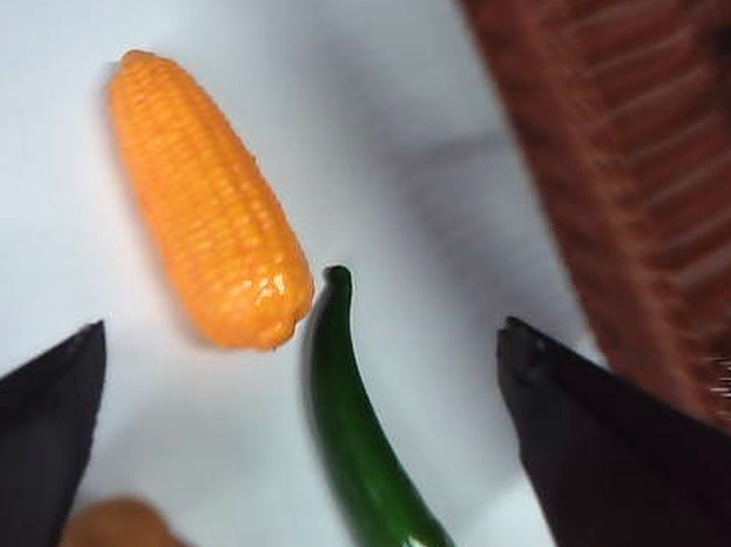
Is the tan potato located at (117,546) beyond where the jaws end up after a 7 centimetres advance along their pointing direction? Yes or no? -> no
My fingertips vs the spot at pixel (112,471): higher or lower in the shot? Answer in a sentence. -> The fingertips are higher in the shot.
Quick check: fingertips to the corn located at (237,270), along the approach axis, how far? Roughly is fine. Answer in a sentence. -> The remaining forward travel before the fingers are even with the corn located at (237,270) is 13 centimetres.
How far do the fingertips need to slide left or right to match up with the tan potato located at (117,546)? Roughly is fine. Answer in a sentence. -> The horizontal offset in the image from the tool tip to the tan potato located at (117,546) is 5 centimetres left.
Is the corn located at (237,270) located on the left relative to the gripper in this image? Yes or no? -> yes
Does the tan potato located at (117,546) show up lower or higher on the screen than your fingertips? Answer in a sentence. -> The tan potato located at (117,546) is lower in the picture.
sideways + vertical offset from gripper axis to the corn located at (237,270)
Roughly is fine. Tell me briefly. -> Shift 2 centimetres left and 5 centimetres down.
